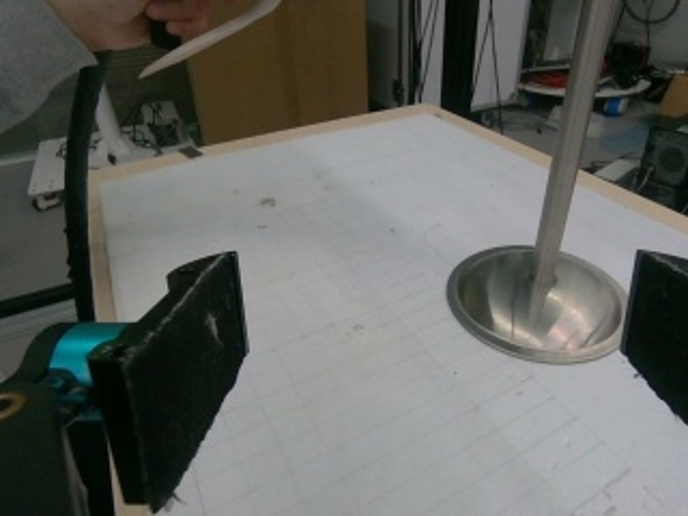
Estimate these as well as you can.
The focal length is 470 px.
nearer the camera, point (633, 400) or point (635, 99)	point (633, 400)
camera depth of point (304, 93)	2121 mm
point (495, 478) vs point (185, 342) nearer	point (185, 342)
point (127, 203) depth	571 mm
point (59, 205) depth	2097 mm
distance from point (304, 93) to point (633, 400)	2050 mm
